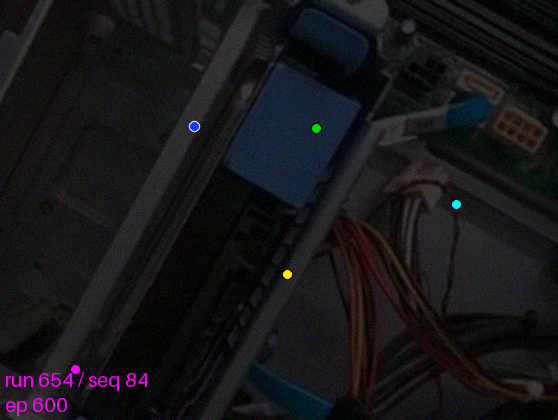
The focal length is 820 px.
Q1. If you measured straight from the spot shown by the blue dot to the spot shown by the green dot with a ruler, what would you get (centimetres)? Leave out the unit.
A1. 2.8

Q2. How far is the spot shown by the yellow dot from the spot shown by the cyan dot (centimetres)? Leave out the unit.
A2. 16.7

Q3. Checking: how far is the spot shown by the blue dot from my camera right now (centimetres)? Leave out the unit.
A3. 19.1

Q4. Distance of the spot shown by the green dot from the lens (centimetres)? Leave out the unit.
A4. 19.1

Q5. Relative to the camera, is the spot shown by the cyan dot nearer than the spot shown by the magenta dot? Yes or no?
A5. no

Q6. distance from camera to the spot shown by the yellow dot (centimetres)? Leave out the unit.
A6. 20.0

